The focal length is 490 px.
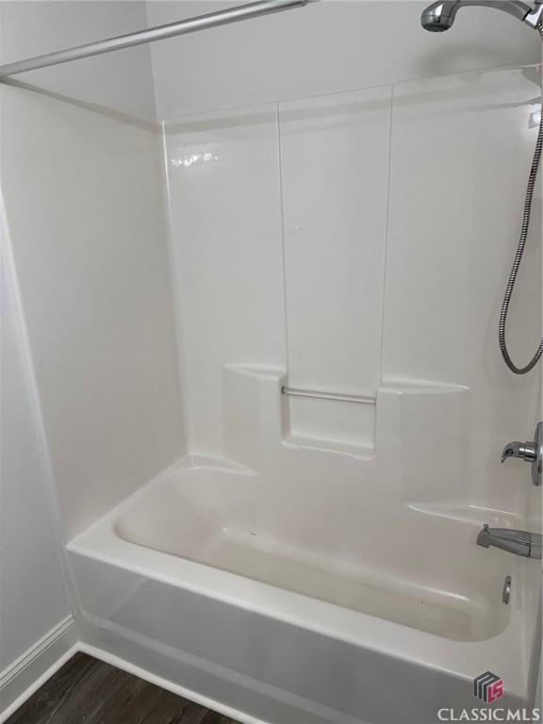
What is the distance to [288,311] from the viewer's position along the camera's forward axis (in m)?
1.91

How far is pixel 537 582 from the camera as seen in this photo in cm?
110

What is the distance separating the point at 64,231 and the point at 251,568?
4.57ft

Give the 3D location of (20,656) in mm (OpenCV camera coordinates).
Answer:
(-792, 929, 1555)

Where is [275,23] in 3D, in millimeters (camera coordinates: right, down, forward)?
(14, -1135, 1651)

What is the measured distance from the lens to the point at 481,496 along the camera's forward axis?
1734 millimetres

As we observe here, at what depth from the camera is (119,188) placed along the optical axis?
1.75 m

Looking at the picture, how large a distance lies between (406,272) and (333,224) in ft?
1.02

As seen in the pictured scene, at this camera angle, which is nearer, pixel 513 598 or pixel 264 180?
pixel 513 598

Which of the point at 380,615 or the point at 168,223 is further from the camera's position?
the point at 168,223

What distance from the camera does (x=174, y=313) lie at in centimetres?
211

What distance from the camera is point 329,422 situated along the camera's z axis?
1.96 meters

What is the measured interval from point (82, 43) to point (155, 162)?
1.45 ft

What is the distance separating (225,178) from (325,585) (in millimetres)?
1571

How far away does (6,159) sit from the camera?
1.34 meters

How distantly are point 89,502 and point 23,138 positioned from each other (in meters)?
1.17

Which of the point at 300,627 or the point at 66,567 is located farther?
the point at 66,567

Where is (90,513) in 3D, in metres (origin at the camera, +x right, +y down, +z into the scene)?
(-0.63, 0.53, 1.73)

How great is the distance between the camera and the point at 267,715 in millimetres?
1423

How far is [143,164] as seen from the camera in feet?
6.09

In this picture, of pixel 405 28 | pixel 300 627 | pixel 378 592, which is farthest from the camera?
pixel 378 592

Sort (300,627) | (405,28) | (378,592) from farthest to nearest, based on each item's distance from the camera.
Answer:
(378,592)
(405,28)
(300,627)

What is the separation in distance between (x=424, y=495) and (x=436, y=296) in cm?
71
